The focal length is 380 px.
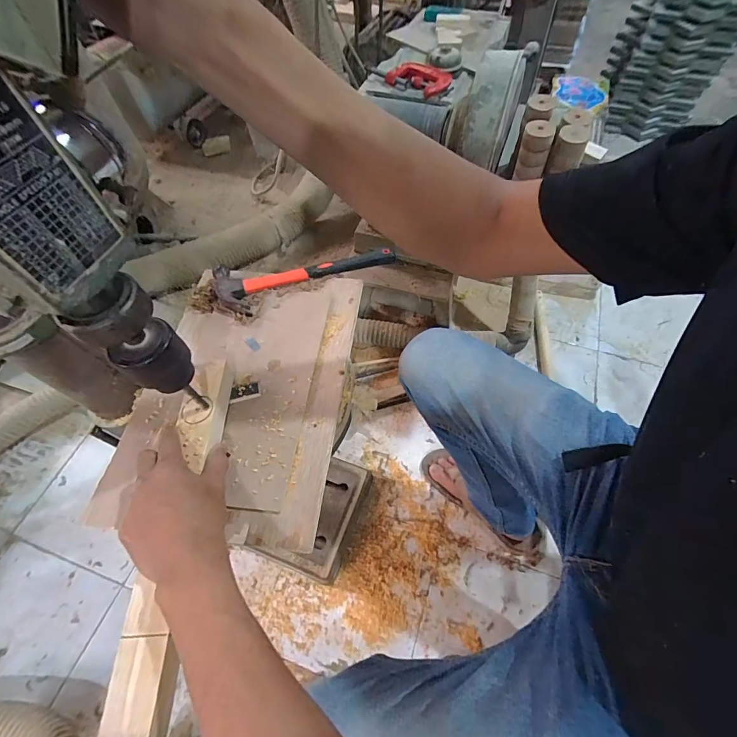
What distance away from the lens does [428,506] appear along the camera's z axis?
2.798ft

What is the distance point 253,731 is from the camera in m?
0.23

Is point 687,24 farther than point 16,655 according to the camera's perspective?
Yes

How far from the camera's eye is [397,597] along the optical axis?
2.531ft

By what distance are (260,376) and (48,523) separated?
764mm

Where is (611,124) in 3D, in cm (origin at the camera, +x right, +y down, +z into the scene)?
(102.1, -102.1, 150.7)

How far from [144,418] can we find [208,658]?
0.995 ft

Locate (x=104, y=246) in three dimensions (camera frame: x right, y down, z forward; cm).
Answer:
(-16.2, -7.5, 23.9)

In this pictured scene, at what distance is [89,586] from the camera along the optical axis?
822 millimetres

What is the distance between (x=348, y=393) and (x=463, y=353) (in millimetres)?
164

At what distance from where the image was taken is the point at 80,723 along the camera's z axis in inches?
27.99

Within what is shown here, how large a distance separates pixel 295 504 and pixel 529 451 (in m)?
0.29

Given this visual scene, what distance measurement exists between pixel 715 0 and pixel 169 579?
2039 millimetres

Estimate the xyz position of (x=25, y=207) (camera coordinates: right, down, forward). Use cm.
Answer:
(-17.2, -8.1, 19.7)

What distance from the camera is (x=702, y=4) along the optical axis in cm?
115.1

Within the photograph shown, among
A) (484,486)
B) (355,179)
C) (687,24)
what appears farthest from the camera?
(687,24)

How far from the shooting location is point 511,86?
0.53m

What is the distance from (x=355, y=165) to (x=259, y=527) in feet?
1.16

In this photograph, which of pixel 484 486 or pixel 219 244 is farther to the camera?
pixel 219 244

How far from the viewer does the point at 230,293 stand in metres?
0.54

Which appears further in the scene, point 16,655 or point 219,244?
point 219,244

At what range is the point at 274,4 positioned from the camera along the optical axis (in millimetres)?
1231

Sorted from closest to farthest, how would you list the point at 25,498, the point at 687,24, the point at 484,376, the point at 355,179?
the point at 355,179
the point at 484,376
the point at 25,498
the point at 687,24
